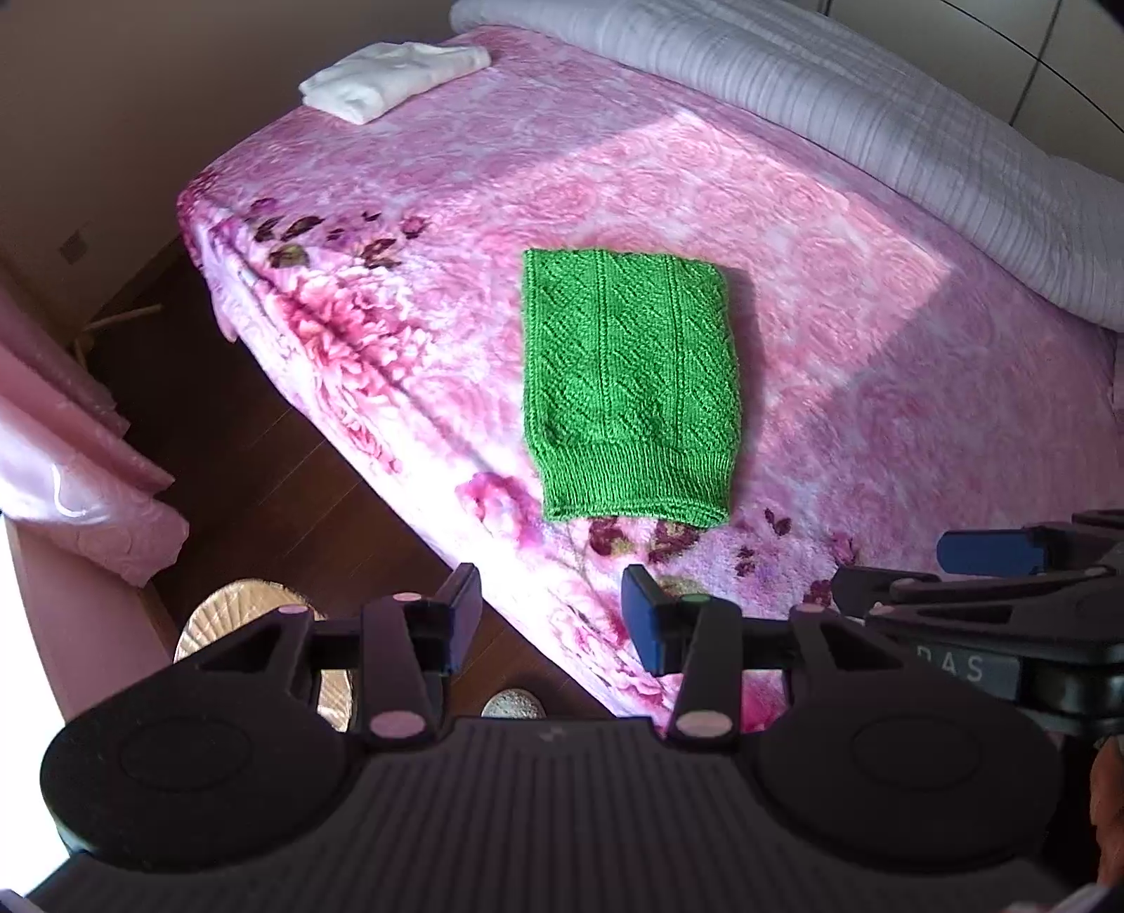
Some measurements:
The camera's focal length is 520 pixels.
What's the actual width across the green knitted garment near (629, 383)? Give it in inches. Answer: 7.7 inches
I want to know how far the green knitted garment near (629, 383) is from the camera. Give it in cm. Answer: 44.2 centimetres
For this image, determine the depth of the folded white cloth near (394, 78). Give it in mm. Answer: 682 millimetres
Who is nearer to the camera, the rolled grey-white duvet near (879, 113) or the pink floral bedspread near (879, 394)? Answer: The pink floral bedspread
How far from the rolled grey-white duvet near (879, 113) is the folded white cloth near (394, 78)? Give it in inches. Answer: 31.5 inches
